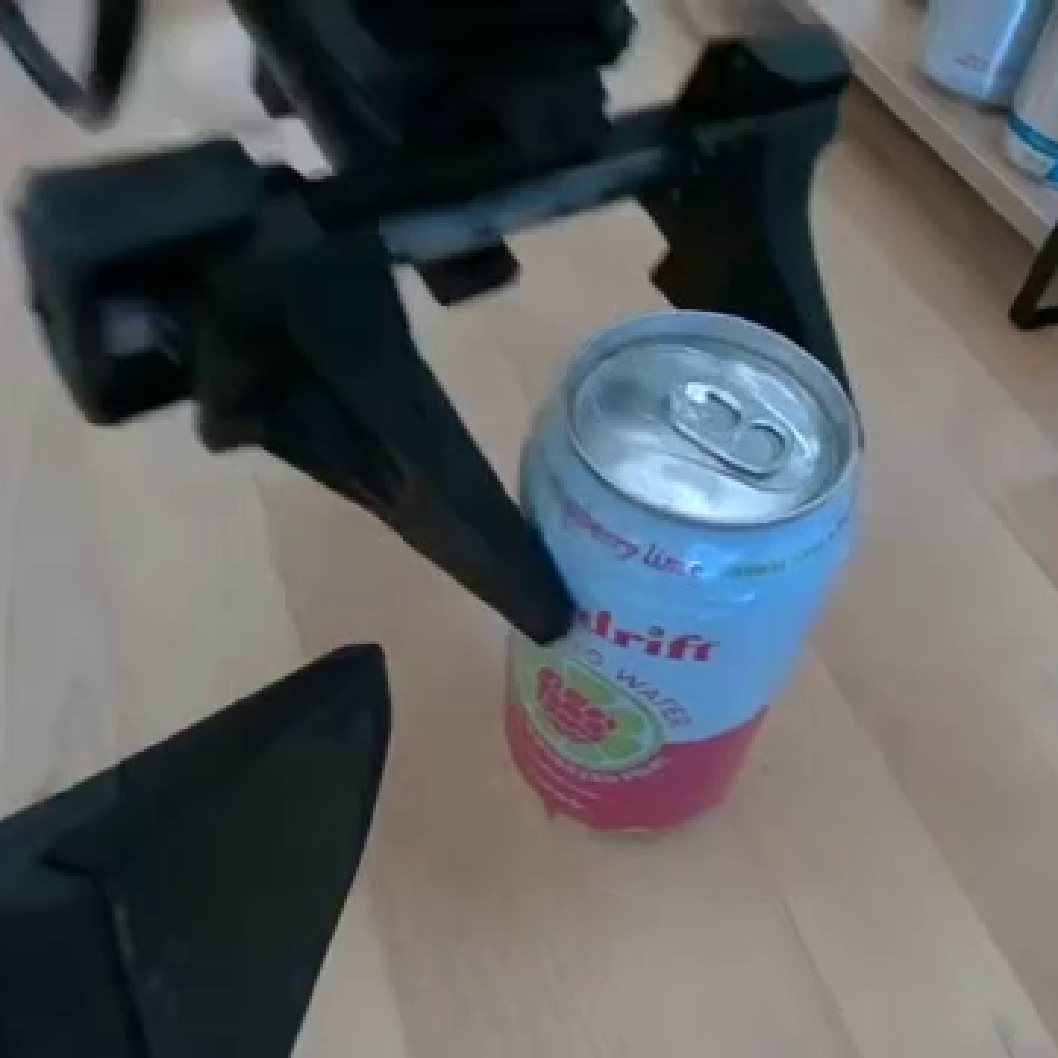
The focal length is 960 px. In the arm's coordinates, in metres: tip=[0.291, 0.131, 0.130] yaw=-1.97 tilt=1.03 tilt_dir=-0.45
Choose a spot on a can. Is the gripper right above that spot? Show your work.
Can: at (697, 439)
Where the gripper would land: (648, 995)
Gap right in the picture ≈ -0.001 m
Gap up in the picture ≈ 0.066 m
Picture right, in the arm's axes = (cos(yaw), sin(yaw)) = (cos(-1.97), sin(-1.97)) = (-0.389, -0.921)
Picture up, in the arm's axes = (-sin(yaw), cos(yaw)) = (0.921, -0.389)
Move = gap right * picture right + gap up * picture up = -0.001 * (-0.389, -0.921) + 0.066 * (0.921, -0.389) = (0.061, -0.025) m
New position = tip + move = (0.291, 0.131) + (0.061, -0.025) = (0.352, 0.106) m
Distance to move = sqrt(0.061^2 + (-0.025)^2) = 0.066 m
Lined up (within 0.02 m)? 0.066 >= 0.02, so no
